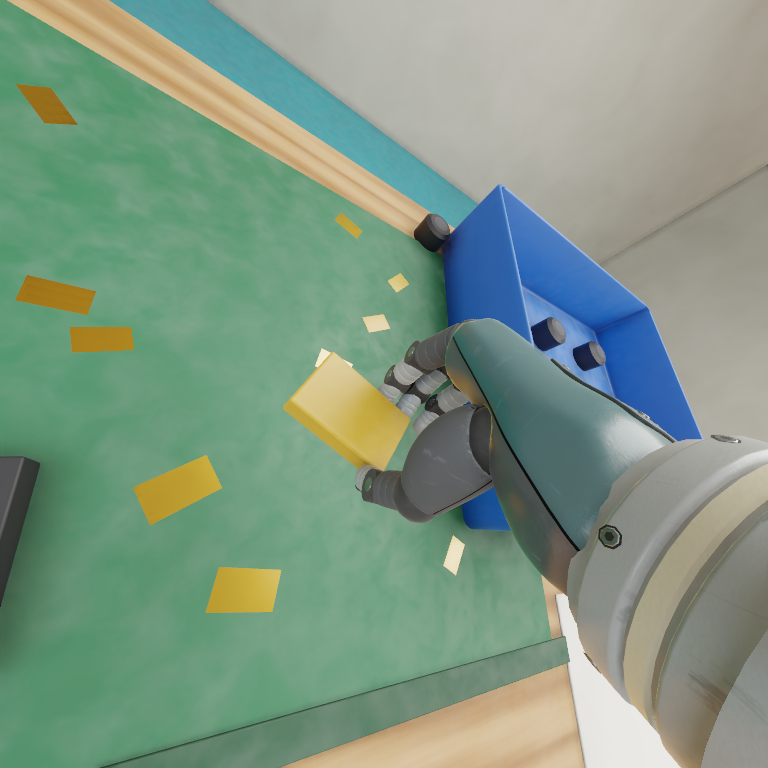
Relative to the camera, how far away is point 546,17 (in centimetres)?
165.2

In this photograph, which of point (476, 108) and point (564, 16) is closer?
point (564, 16)

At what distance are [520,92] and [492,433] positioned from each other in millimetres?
2773

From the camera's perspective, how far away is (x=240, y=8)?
1.65 metres

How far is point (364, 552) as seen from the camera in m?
0.33

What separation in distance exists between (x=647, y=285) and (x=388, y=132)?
8.572 ft

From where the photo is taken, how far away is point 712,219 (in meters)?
2.49

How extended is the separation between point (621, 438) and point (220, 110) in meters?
0.63

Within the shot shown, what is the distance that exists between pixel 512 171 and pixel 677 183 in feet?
4.42

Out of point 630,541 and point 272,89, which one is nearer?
point 630,541

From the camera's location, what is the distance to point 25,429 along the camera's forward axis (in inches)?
8.92

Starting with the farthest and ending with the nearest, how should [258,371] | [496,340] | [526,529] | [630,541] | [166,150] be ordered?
1. [166,150]
2. [258,371]
3. [496,340]
4. [526,529]
5. [630,541]

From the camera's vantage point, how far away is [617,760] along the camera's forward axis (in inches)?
16.66

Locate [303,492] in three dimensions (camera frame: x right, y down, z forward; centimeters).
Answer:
(-8.5, 11.4, 31.8)

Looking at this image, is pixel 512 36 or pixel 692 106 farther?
pixel 692 106

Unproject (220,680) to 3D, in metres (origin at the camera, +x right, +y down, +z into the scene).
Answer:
(-0.128, 0.232, 0.237)

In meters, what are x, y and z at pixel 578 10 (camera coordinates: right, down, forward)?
(1.045, -2.006, 1.626)

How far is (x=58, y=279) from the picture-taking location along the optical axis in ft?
0.88

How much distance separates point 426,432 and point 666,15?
115.69 inches

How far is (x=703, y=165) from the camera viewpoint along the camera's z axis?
2.31m

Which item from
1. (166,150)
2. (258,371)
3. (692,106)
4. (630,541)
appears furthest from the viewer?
(692,106)

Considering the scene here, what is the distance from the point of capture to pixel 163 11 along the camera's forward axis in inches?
56.42

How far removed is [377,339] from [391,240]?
21.9 centimetres
